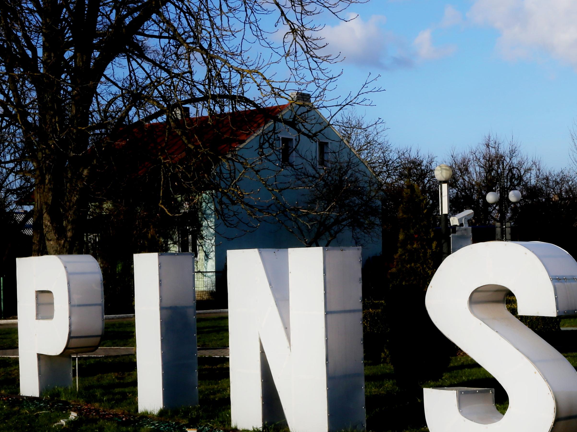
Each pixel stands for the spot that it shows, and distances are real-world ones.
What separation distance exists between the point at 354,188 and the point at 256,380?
27842mm

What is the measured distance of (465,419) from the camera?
7410mm

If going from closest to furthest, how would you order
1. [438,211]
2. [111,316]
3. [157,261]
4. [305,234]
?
[157,261]
[111,316]
[305,234]
[438,211]

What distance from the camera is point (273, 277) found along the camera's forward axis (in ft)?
30.7

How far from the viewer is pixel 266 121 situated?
51.6 ft

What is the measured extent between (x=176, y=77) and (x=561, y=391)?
32.0ft

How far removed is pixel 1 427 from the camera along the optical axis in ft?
33.2

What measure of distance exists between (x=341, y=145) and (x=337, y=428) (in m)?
36.3

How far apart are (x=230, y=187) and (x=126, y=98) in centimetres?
209

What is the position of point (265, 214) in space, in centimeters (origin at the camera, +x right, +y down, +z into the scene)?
(-39, -1, 1675)

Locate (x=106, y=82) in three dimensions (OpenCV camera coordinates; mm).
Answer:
(-2855, -2100, 15546)

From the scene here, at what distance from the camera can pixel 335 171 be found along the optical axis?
4018 cm

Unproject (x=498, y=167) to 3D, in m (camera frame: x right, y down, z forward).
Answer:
(11.95, -2.75, 52.49)

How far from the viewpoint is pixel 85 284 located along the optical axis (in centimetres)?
1202

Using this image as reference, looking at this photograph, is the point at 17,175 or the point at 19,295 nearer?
the point at 19,295

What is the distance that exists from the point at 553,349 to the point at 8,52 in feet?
34.0

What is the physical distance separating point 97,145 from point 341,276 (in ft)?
25.8

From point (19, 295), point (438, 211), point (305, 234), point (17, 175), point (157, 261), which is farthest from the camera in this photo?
point (438, 211)

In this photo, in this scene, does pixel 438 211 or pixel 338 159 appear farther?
pixel 438 211

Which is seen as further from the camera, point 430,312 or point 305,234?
point 305,234

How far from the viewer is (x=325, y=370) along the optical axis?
8.68 meters

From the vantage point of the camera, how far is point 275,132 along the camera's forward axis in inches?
625

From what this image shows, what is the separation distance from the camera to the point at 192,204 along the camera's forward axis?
15.8m
